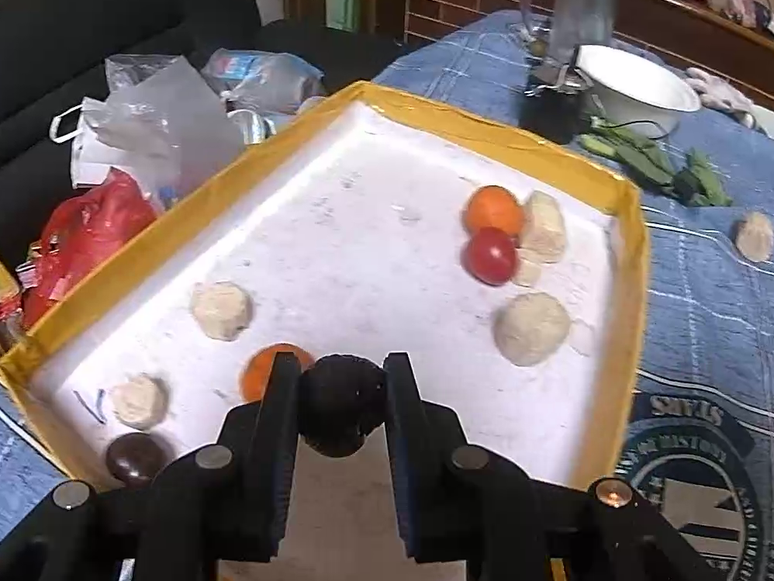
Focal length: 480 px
What would you say the width of the red fruit at x=490, y=258 is? Roughly is fine.
Answer: 0.03 m.
So which is further, the red fruit at x=490, y=258 or the dark round fruit at x=136, y=458?
[1] the dark round fruit [2] the red fruit
Answer: 2
Any idea how far the red fruit at x=490, y=258 is from the dark round fruit at x=136, y=458?
[1] 0.18 m [2] 0.11 m
Answer: 1
For this image, determine the depth of the tray at x=339, y=219.
[1] 0.27 m [2] 0.14 m [3] 0.08 m
Answer: 1
